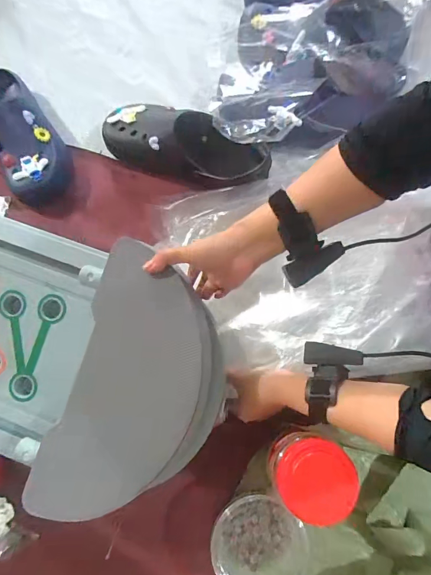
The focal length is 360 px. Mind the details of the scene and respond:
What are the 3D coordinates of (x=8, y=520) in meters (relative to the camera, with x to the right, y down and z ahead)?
(-0.278, 0.316, 0.478)

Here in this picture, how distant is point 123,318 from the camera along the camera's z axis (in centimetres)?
42.7

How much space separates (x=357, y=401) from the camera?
37.8 cm

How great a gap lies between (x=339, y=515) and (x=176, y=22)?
836 mm

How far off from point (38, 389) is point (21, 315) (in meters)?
0.100

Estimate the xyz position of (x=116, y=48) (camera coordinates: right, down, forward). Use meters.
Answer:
(-0.181, -0.437, 0.705)

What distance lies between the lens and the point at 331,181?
1.184ft

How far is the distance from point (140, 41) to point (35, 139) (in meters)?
0.284

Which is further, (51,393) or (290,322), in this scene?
(290,322)

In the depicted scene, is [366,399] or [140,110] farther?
[140,110]

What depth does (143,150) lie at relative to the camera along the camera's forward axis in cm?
59.6

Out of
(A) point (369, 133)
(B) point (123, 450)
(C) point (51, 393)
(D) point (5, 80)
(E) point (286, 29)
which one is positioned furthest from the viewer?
(D) point (5, 80)

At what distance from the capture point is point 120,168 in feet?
2.053

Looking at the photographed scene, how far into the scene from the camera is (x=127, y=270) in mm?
422

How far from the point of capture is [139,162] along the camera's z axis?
2.009ft

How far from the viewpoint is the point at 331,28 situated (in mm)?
572

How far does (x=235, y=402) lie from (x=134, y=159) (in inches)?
16.48

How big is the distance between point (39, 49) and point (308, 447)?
0.799 metres

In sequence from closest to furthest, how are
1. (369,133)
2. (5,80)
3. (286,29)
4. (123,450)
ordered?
1. (369,133)
2. (123,450)
3. (286,29)
4. (5,80)

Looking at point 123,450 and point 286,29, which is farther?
point 286,29

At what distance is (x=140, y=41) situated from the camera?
2.304ft

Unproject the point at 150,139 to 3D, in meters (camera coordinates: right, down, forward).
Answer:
(-0.097, -0.223, 0.572)

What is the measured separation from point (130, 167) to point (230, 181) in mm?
181
